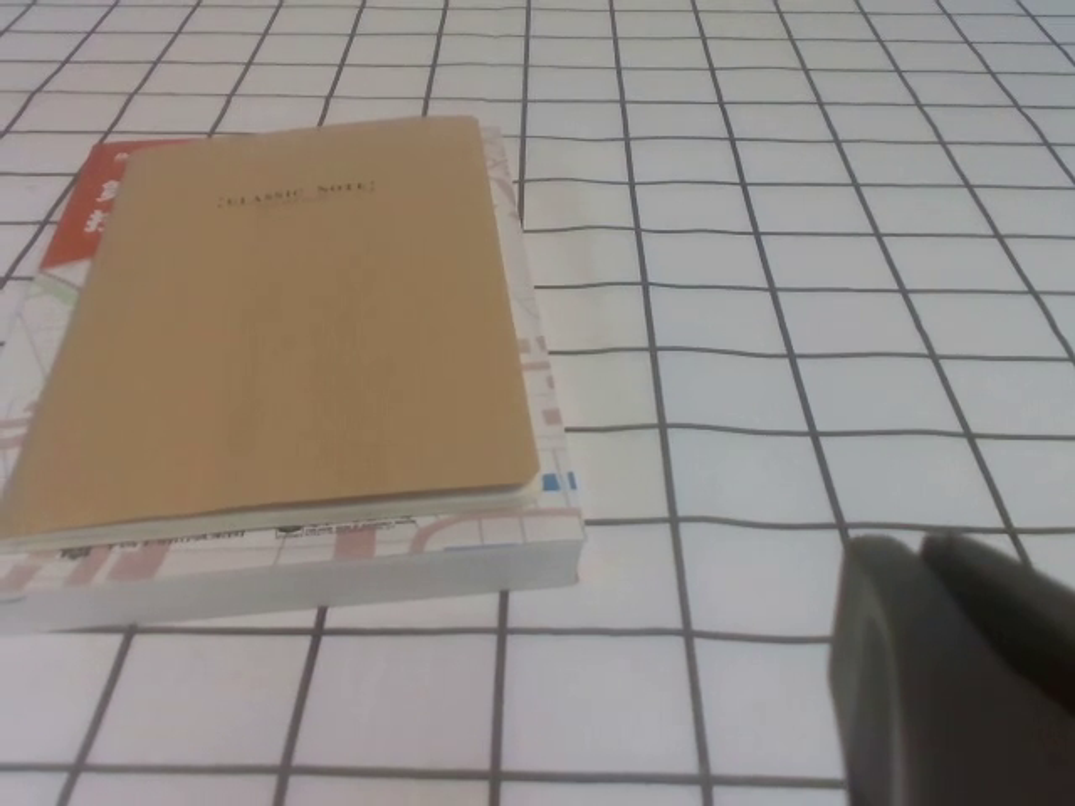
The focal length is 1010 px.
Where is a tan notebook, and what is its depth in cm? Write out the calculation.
Pixel: (286, 321)
Endpoints: (61, 348), (507, 308)
Size in pixels = √((507 - 61)² + (348 - 308)²) = 448 px
Physical size ≈ 13.9 cm
Distance = focal length × physical size / size in pixels = 1010 × 13.9 / 448 = 31.3 cm
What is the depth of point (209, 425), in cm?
28.6
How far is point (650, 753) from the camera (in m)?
0.240
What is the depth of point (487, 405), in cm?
29.0
